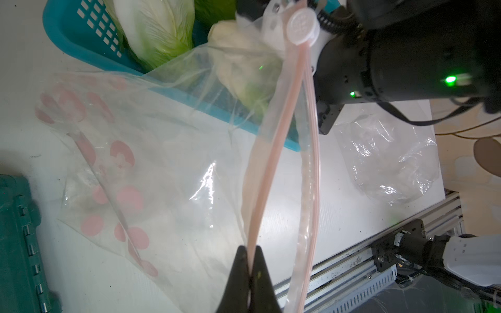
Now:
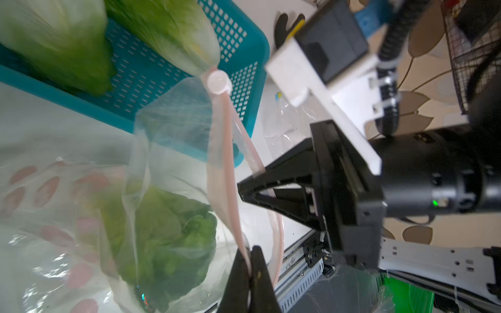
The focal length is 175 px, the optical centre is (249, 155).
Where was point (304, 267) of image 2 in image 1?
[372, 270]
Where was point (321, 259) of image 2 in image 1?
[394, 265]
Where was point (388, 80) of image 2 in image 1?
moved
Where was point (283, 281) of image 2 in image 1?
[345, 279]
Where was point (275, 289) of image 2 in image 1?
[337, 284]
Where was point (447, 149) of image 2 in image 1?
moved
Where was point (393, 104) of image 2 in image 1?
moved
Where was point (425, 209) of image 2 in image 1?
moved
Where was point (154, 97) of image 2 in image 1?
hidden
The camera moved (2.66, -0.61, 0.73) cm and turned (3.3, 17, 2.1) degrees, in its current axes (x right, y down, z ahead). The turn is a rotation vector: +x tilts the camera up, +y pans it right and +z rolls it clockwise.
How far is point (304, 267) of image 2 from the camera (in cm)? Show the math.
Match in image 1: (372, 270)
Lens distortion: small, but non-square pixels can throw off triangulation
Estimated depth: about 48.8 cm
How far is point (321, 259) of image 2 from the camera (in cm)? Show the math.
Match in image 1: (394, 265)
Lens distortion: small, but non-square pixels can throw off triangulation
Estimated depth: about 53.3 cm
